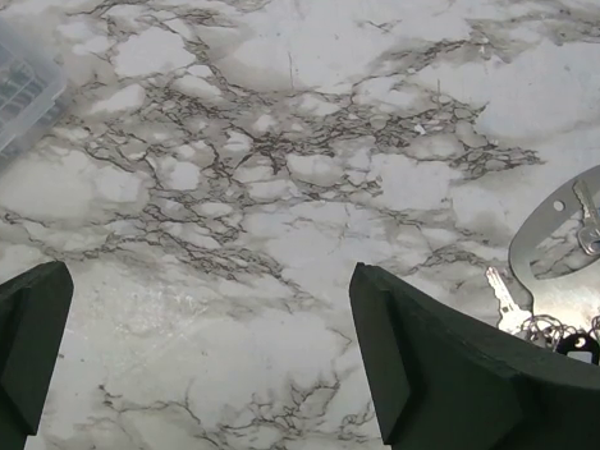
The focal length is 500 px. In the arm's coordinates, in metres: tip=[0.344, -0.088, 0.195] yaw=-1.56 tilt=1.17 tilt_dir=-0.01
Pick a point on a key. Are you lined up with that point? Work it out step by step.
Key: pixel (595, 232)
Where the gripper would land, going straight down: (207, 325)
Error right in the image ≈ 0.268 m
Error up in the image ≈ 0.063 m
Image right, in the arm's axes = (cos(yaw), sin(yaw)) = (cos(-1.56), sin(-1.56)) = (0.011, -1.000)
Image up, in the arm's axes = (-sin(yaw), cos(yaw)) = (1.000, 0.011)
Move = error right * image right + error up * image up = 0.268 * (0.011, -1.000) + 0.063 * (1.000, 0.011) = (0.066, -0.267) m
New position = tip + move = (0.344, -0.088) + (0.066, -0.267) = (0.410, -0.355) m
Length of the move = sqrt(0.066^2 + (-0.267)^2) = 0.275 m
Lined up (within 0.02 m)? 0.275 >= 0.02, so no
